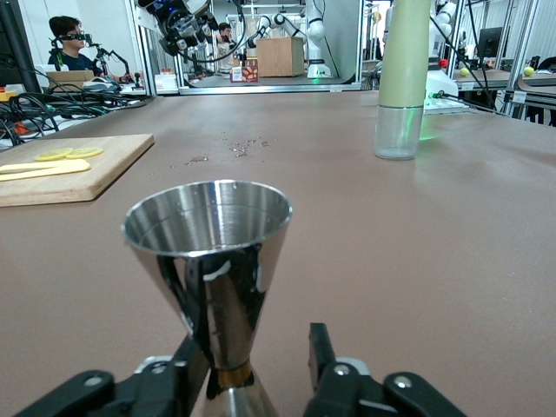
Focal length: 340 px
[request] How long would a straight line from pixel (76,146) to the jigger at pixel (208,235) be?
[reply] That's roughly 0.633 m.
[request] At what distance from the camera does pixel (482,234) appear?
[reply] Close to 0.323 m.
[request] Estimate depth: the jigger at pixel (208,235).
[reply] 0.115 m or so.
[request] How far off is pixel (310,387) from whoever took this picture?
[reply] Somewhere near 0.174 m.
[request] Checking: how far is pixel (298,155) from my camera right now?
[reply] Looks like 0.595 m.
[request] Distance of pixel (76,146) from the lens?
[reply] 0.621 m.
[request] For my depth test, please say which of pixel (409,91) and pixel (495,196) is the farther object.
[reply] Pixel (409,91) is further.
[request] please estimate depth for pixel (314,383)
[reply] That's 0.131 m.
